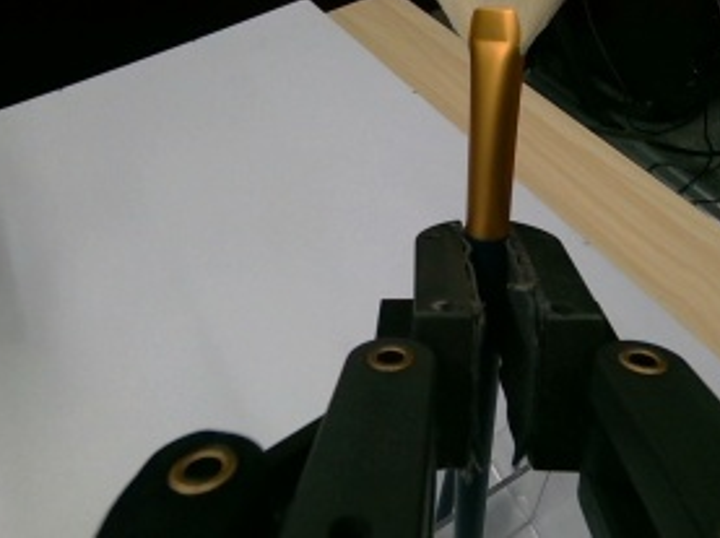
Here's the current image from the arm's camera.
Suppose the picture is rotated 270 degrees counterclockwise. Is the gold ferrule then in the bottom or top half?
bottom
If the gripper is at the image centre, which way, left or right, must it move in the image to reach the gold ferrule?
right
